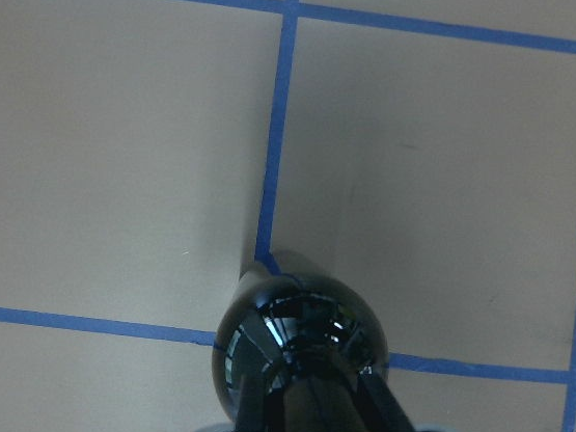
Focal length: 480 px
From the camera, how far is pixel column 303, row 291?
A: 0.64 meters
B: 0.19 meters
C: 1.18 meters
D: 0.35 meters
B: 0.19 meters

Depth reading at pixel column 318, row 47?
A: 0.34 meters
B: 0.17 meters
A: 0.34 meters

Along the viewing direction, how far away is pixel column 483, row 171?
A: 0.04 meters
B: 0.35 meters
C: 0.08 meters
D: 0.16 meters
B: 0.35 meters

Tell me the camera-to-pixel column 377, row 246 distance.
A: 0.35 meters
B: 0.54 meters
A: 0.35 meters

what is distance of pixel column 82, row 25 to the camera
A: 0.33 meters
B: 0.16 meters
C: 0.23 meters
A: 0.33 meters

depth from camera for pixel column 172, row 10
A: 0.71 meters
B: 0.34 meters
B: 0.34 meters

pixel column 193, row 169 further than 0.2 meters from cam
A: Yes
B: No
A: Yes

